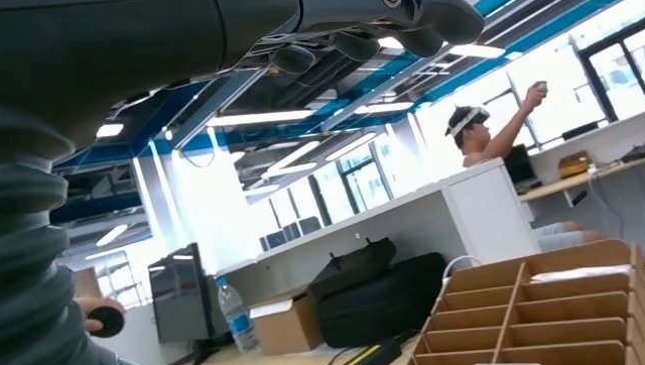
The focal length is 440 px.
Camera-to-point at (382, 322) range? A rough figure will do. -> The estimated depth of the point at (382, 322) from the camera is 83 cm.
What's the distance from my viewpoint to the wooden slotted organizer near (557, 331)? A rough figure will do. -> In this image, the depth of the wooden slotted organizer near (557, 331) is roughly 34 cm.
Depth of the point at (411, 288) from the viewer? A rough figure will do. -> Relative to the camera, the point at (411, 288) sits at a depth of 82 cm.
The point at (205, 305) is how far from the camera? A rough figure will do. -> The estimated depth of the point at (205, 305) from the camera is 141 cm.
What's the distance to the point at (557, 332) from the camera position? A rough figure will do. -> From the viewpoint of this photo, the point at (557, 332) is 34 cm away.
How far off is the point at (383, 311) from whoever took this picture? A rough figure will do. -> The range from the camera to the point at (383, 311) is 83 cm.
How much distance separates the camera from the point at (603, 327)? A rough figure will do. -> The camera depth at the point at (603, 327) is 31 cm.
